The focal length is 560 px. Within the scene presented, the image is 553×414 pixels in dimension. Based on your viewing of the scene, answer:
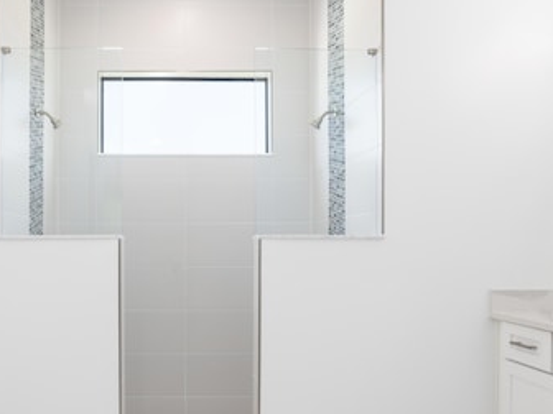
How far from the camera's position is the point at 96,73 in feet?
7.81

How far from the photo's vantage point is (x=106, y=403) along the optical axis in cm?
215

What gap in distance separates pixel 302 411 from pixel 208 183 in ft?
3.79

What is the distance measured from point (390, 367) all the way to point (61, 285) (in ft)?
4.63

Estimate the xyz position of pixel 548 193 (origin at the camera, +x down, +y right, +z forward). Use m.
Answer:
(-0.05, 1.10, 2.57)

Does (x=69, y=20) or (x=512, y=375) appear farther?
(x=69, y=20)

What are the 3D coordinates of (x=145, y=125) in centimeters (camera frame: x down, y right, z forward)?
(-36, -58, 242)

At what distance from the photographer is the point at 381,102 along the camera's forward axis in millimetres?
2497

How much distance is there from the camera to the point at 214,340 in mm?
3387

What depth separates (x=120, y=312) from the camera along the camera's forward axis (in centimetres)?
221

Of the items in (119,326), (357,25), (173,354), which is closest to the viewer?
(119,326)

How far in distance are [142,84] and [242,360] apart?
71.8 inches

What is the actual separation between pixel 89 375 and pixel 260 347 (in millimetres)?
721

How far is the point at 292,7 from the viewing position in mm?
3910

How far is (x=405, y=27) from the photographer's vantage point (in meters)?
2.52

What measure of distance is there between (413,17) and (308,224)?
0.96 metres

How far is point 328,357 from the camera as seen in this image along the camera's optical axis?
7.71 ft

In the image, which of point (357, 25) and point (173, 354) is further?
point (173, 354)

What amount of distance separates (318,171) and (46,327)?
4.41 ft

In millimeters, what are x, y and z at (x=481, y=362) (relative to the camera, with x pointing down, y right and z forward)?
(655, 833, 2459)

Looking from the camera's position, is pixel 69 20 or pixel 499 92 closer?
pixel 499 92

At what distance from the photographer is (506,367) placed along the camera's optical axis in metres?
2.38

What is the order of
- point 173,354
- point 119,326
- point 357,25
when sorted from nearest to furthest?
point 119,326 → point 357,25 → point 173,354
